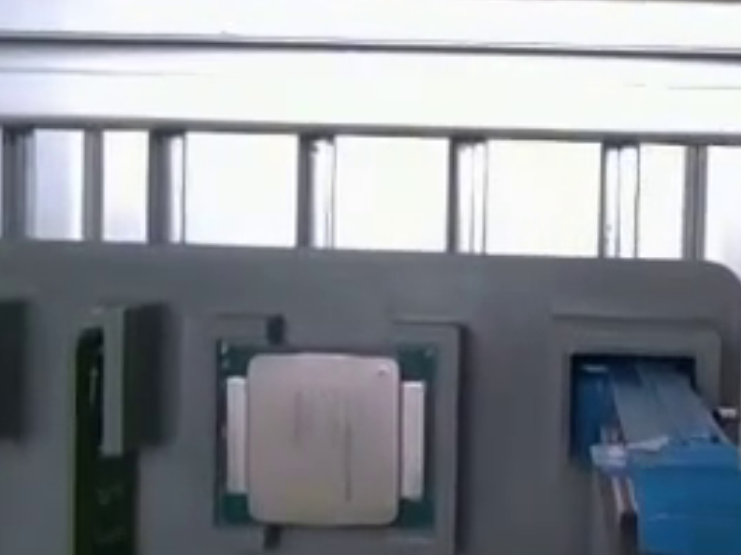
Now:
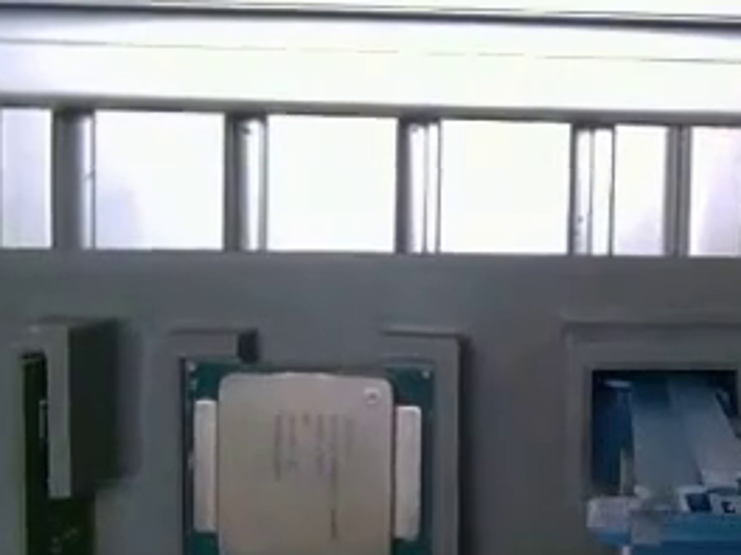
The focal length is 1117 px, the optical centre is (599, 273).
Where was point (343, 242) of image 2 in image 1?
[388, 249]
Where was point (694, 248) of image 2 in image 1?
[709, 252]
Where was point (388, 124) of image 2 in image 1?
[440, 144]
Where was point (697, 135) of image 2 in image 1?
[712, 153]
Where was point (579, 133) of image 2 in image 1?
[608, 151]
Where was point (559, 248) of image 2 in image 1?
[580, 254]
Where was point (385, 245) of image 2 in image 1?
[425, 251]
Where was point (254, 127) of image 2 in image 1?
[309, 146]
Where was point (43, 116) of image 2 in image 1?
[124, 136]
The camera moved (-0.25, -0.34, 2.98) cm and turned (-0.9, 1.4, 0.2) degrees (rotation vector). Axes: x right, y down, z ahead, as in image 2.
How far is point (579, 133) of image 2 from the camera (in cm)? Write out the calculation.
In image 1: (608, 151)
Lens distortion: small
Without the rotation = (608, 151) rotated by (0.9, -1.4, -0.2) degrees = (580, 133)
Parallax in x = 580 − 579 = 1 px, too small to triangulate
Depth ≈ 25.7 cm
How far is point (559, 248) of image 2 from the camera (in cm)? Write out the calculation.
In image 1: (580, 254)
Lens distortion: small
Without the rotation = (580, 254) rotated by (0.9, -1.4, -0.2) degrees = (553, 237)
Parallax in y = 237 − 248 = -11 px
Pixels from centre = 237 − 273 = -36 px
Depth = (focal length × move down − pixels from centre × move ahead) / parallax = (1117 × (-0.34) − (-36) × 2.98) / (-11) = (-379.78 − (-107.28)) / (-11) = -272.5 / (-11) = 24.8 cm
